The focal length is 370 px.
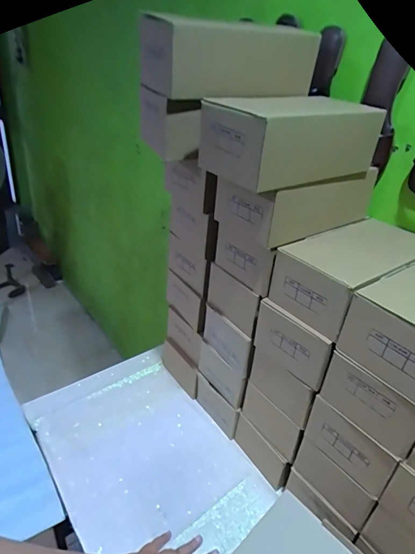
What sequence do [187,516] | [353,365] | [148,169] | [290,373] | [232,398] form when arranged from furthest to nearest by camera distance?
[148,169] > [232,398] > [187,516] > [290,373] > [353,365]

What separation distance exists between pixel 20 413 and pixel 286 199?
735 mm

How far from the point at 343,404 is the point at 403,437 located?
0.089m

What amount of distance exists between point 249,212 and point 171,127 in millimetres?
180

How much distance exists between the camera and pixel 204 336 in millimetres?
839

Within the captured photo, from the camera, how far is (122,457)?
2.566 feet

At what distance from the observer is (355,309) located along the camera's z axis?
0.506 m

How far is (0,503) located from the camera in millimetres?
692

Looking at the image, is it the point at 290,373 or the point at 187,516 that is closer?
the point at 290,373

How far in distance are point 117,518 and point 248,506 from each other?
0.812ft

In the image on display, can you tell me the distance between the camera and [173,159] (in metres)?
0.639

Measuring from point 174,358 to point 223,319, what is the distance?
0.301 meters

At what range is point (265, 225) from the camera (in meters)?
0.566

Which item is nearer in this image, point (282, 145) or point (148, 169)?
point (282, 145)

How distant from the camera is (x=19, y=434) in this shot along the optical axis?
0.794m

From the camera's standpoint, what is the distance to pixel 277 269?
0.601 meters

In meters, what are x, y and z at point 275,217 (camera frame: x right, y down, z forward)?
(0.102, -0.090, 0.555)

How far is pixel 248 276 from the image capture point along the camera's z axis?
658 mm

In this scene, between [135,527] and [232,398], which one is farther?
[232,398]

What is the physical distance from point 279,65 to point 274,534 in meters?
0.757

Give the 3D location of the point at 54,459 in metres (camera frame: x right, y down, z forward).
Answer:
(-0.321, 0.383, 0.778)

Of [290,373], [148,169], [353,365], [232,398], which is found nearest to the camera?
[353,365]

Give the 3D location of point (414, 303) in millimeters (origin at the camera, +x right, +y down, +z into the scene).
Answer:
(267, 34, 478)
